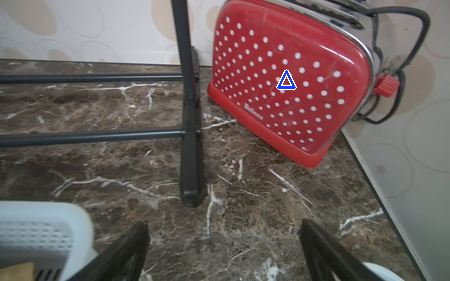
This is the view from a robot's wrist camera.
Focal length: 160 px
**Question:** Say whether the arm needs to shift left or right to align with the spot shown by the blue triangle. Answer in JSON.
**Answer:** {"estimate": "right"}

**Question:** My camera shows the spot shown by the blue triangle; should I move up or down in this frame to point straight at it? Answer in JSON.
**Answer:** {"estimate": "up"}

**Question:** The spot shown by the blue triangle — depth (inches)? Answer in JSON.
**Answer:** {"estimate_in": 8.5}

